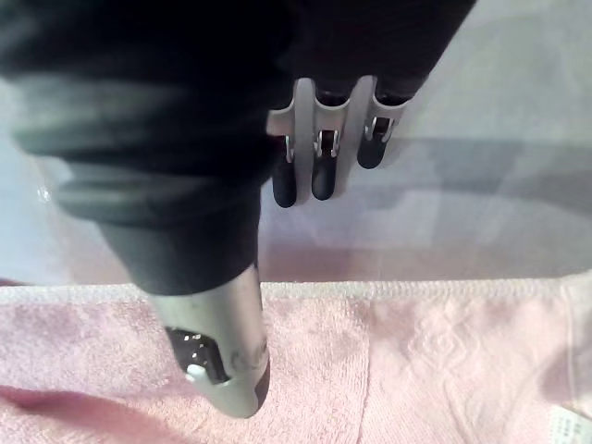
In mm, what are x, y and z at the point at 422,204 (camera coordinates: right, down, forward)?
(73, -14, 150)

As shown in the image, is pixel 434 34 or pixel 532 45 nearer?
pixel 434 34

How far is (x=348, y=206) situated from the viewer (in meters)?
0.151

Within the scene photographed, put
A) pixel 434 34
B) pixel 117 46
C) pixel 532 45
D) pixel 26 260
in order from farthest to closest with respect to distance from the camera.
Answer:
pixel 26 260 → pixel 532 45 → pixel 434 34 → pixel 117 46

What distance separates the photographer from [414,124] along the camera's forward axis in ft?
0.424

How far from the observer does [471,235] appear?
0.160 m

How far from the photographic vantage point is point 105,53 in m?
0.038

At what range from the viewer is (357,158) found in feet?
0.440

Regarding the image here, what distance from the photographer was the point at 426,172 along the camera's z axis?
0.463ft

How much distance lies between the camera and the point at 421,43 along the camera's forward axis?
0.062 metres

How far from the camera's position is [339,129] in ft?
0.394

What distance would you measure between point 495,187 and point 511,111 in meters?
0.037

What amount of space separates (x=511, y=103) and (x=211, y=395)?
16.8 centimetres

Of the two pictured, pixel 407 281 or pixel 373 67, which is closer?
pixel 373 67

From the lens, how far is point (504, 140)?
134 millimetres

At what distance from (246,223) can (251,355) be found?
0.039 meters

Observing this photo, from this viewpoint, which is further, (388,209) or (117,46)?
(388,209)

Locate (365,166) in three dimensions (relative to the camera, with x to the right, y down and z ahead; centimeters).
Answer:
(3.8, -3.2, 13.6)

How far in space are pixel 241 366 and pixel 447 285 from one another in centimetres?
15.4

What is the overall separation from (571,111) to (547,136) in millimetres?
14

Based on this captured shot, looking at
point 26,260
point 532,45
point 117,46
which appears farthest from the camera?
point 26,260

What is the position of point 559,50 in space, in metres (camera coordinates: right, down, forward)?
(0.116, -0.077, 0.115)

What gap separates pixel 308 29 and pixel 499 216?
6.16 inches
